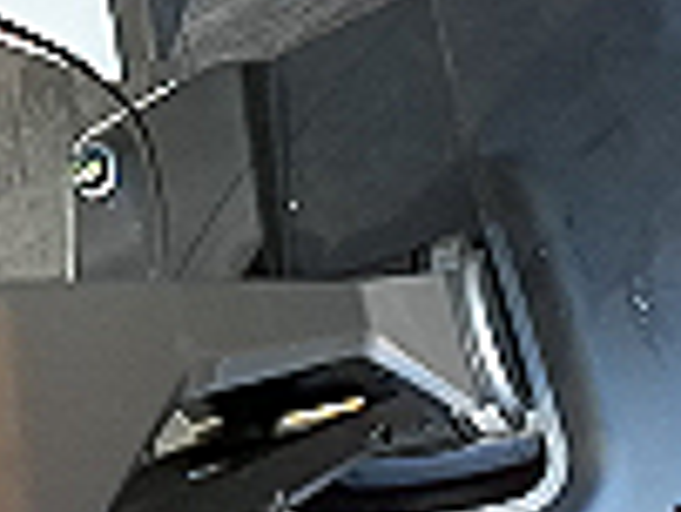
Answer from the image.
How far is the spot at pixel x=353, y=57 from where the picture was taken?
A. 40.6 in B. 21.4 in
B
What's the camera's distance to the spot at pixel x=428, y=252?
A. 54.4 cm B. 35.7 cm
B
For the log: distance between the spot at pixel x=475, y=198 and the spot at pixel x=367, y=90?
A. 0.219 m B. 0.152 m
B
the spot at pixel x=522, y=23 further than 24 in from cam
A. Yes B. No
B
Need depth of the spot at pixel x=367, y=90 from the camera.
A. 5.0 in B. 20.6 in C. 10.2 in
B
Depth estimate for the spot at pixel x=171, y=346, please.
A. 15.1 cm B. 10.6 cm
A
